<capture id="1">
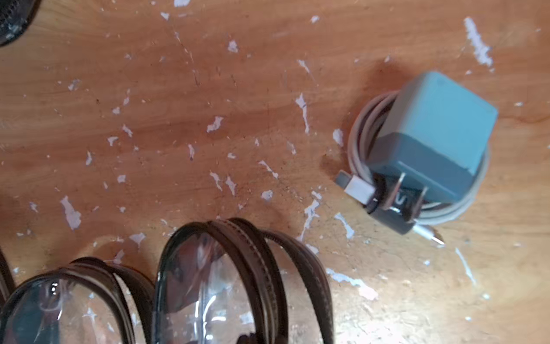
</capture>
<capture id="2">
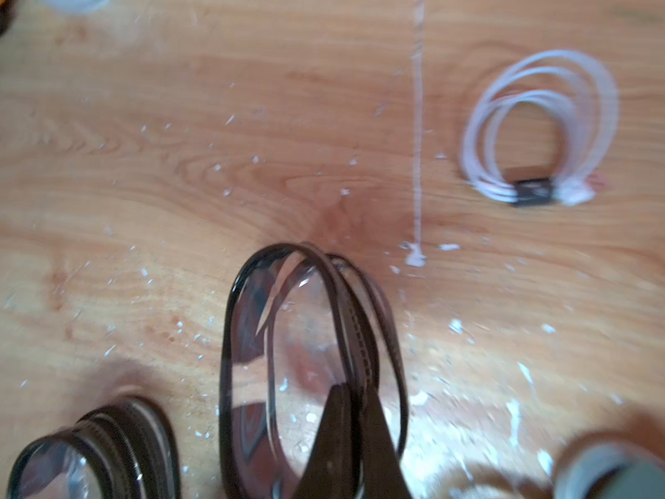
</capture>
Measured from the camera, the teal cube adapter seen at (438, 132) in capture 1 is 13.3 cm away.
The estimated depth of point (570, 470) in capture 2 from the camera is 13.8 cm.
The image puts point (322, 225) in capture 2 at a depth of 17.7 cm.
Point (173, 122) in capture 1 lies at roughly 17.4 cm from the camera.
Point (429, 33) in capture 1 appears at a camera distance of 17.1 cm.
